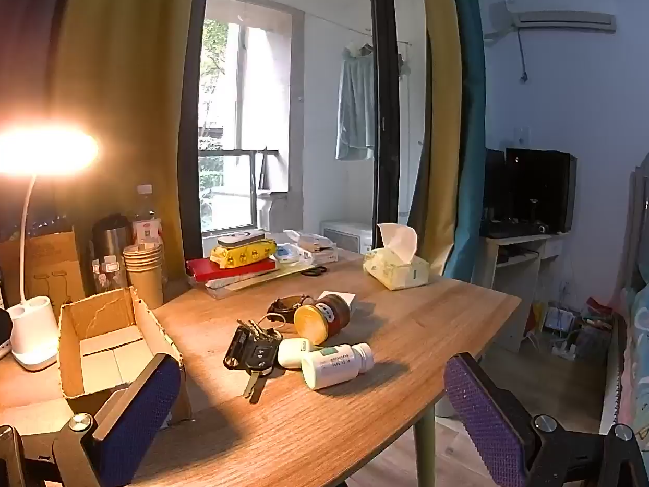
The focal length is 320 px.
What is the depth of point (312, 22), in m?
2.068
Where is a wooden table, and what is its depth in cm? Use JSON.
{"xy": [317, 431], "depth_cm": 28.1}
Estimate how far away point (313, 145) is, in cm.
254.3
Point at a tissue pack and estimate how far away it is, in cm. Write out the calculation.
Position in the image: (395, 264)
Edges: (388, 289), (414, 229)
Apparent size = √((414 − 388)² + (289 − 229)²) = 65 px
Physical size ≈ 12.8 cm
Depth = focal length × physical size / apparent size = 320 × 12.8 / 65 = 63.0 cm
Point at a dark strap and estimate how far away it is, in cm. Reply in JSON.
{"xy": [286, 307], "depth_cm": 54.4}
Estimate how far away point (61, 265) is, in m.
0.418
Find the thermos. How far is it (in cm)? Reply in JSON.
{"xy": [111, 243], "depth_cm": 55.0}
